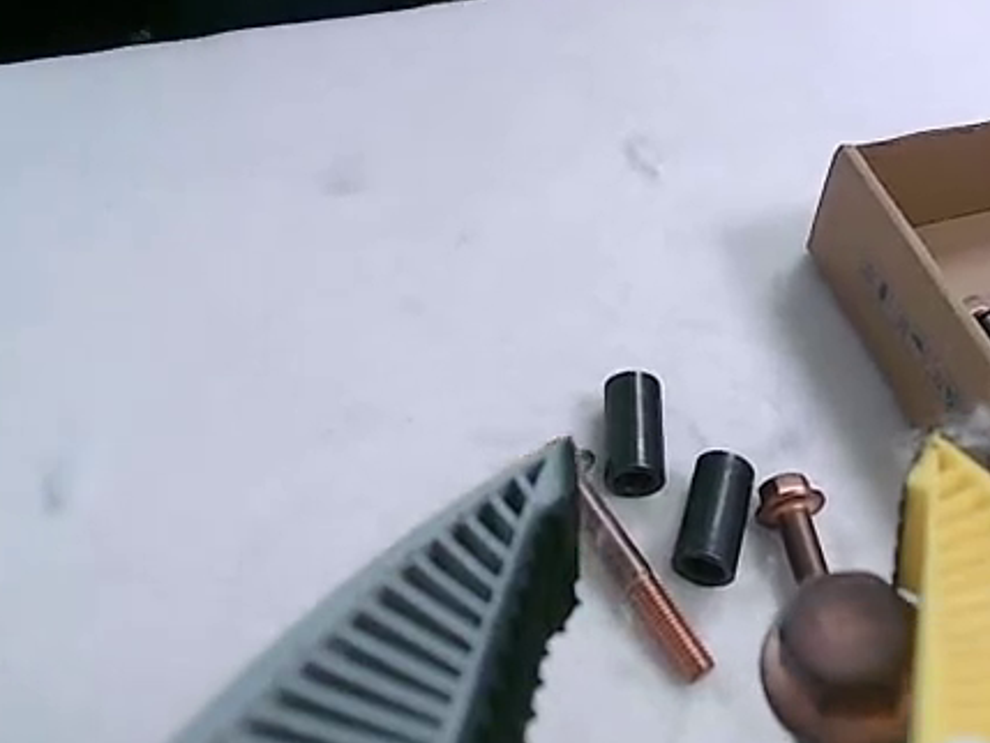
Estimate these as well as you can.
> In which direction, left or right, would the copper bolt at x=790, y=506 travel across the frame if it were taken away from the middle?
right
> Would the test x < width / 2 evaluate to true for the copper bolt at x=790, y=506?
no
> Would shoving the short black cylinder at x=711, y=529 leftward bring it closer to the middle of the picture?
yes
